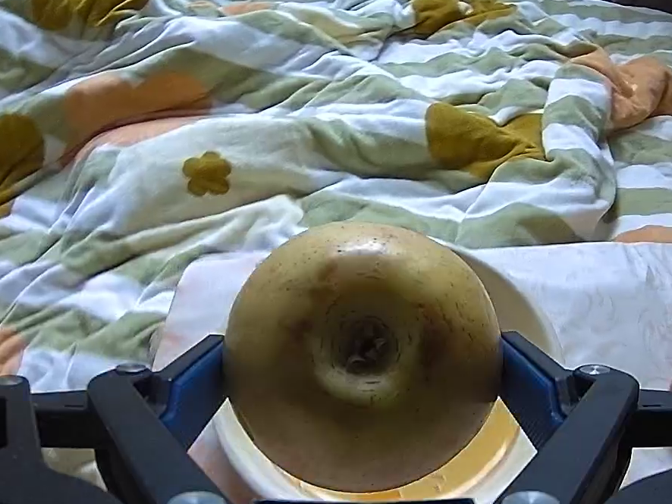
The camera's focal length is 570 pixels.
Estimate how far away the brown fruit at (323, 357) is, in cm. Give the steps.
Real span ≈ 6.2 cm
Endpoints: (224, 357), (500, 357)
Span in pixels = 500 - 224 = 276 px
Depth = focal length × real span / span in pixels = 570 × 6.2 / 276 = 12.8 cm
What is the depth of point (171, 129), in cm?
76.1
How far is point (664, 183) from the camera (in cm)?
74.0
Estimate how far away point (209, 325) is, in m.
0.351
